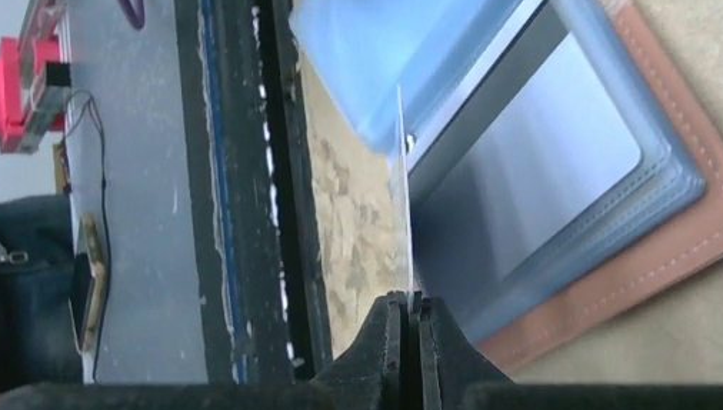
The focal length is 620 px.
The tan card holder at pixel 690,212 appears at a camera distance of 127 mm.
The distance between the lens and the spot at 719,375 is 126 mm.
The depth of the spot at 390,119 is 200 mm.
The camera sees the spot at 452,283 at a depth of 178 mm.
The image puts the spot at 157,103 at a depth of 447 mm.
